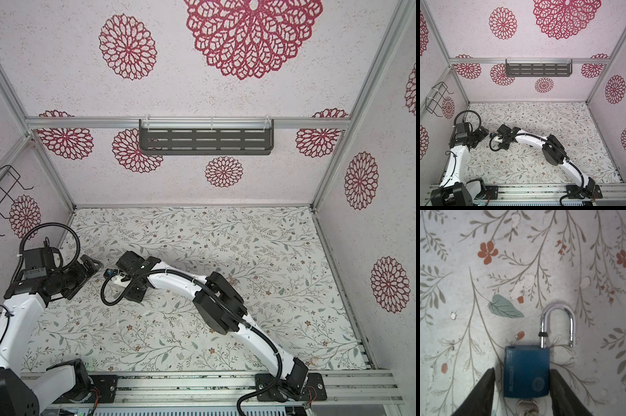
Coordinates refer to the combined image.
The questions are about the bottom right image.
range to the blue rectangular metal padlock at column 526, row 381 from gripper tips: 0.7 cm
